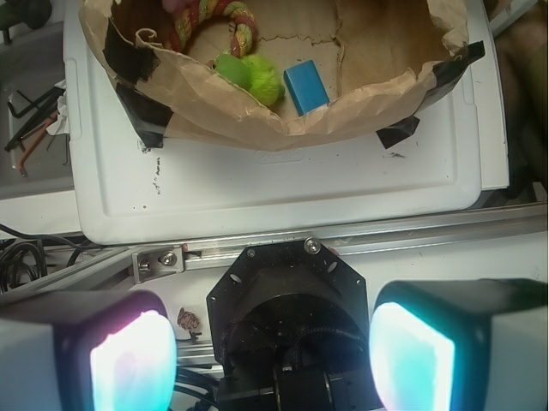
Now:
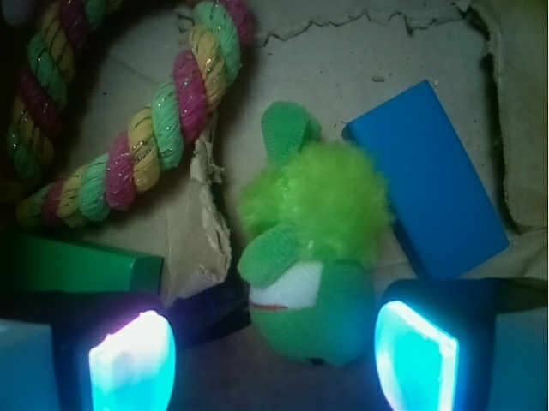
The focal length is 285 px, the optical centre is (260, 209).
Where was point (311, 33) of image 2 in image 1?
[277, 40]
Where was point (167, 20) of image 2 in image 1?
[225, 26]
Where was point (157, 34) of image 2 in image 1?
[220, 30]
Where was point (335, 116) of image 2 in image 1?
[281, 70]
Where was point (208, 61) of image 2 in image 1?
[242, 42]
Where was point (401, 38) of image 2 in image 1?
[308, 46]
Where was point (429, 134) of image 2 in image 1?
[310, 78]
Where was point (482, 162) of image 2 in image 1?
[332, 92]
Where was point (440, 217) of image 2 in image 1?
[311, 105]
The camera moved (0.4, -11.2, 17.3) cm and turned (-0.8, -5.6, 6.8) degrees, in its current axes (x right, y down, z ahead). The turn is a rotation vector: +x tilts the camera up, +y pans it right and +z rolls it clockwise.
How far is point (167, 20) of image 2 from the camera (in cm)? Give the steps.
In image 1: (225, 26)
Lens distortion: too large to triangulate
Depth ≈ 10.0 cm
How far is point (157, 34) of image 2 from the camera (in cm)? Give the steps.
In image 1: (220, 30)
Lens distortion: too large to triangulate
Depth ≈ 10.1 cm
